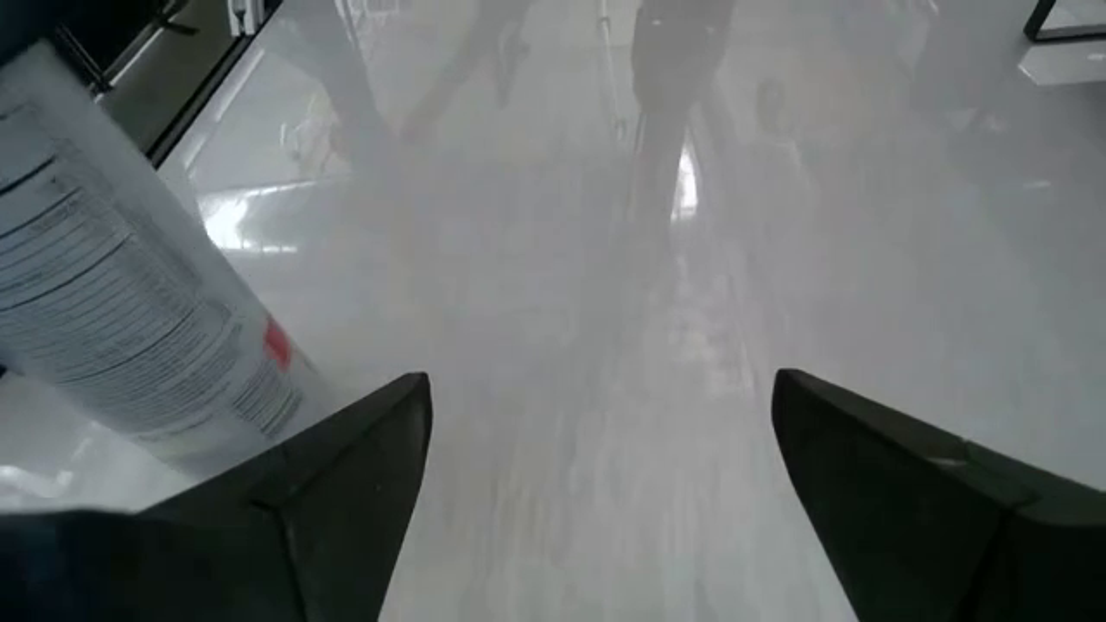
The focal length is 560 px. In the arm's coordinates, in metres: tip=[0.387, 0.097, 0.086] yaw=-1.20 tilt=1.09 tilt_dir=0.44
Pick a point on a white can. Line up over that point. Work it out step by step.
White can: pixel (135, 325)
Where the gripper would land: (620, 555)
Offset right in the picture ≈ -0.111 m
Offset up in the picture ≈ 0.028 m
Picture right, in the arm's axes = (cos(yaw), sin(yaw)) = (cos(-1.20), sin(-1.20)) = (0.362, -0.932)
Picture up, in the arm's axes = (-sin(yaw), cos(yaw)) = (0.932, 0.362)
Move = offset right × picture right + offset up × picture up = -0.111 × (0.362, -0.932) + 0.028 × (0.932, 0.362) = (-0.014, 0.114) m
Goal = tip + move = (0.387, 0.097) + (-0.014, 0.114) = (0.373, 0.211) m
Distance to move = √((-0.014)² + 0.114²) = 0.115 m
Lined up to begin with (within 0.02 m)? 0.115 ≥ 0.02, so no
